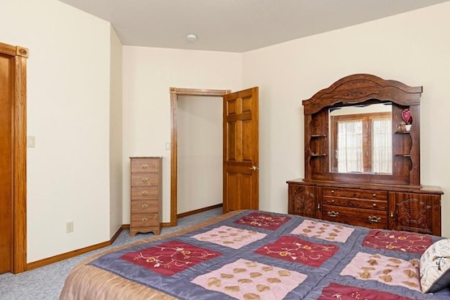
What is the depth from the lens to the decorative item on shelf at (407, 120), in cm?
310.0
